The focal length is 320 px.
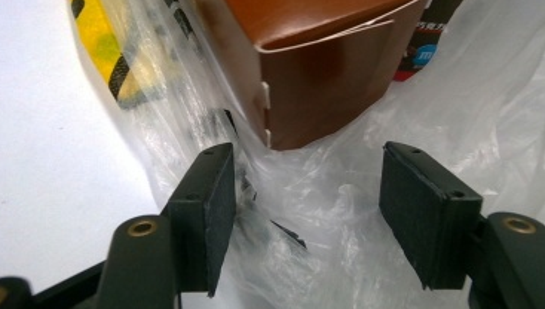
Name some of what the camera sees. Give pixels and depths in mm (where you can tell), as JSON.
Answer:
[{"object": "bag film", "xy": [315, 213]}, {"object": "brown box", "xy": [315, 49], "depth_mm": 75}]

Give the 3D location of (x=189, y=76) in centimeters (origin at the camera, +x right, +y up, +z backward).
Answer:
(-2.7, 2.5, -10.4)

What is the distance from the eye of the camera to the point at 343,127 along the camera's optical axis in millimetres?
107

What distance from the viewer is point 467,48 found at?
12.9 centimetres

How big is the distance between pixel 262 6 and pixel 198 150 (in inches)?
1.85

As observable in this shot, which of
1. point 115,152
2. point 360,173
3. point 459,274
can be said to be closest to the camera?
point 459,274

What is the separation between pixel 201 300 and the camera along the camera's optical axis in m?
0.094

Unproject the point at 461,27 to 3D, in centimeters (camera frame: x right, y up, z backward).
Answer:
(8.5, 5.7, -14.1)

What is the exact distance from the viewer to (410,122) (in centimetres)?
10.7

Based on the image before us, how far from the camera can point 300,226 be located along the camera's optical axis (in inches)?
3.57

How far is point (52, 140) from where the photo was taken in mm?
122

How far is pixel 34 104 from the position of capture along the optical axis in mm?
129

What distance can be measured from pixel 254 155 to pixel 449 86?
0.251 ft

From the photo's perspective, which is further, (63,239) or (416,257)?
(63,239)

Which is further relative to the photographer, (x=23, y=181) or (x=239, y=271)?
(x=23, y=181)

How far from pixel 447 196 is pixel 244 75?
0.197 ft

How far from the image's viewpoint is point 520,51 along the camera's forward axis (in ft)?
0.420

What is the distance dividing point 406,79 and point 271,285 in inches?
3.34
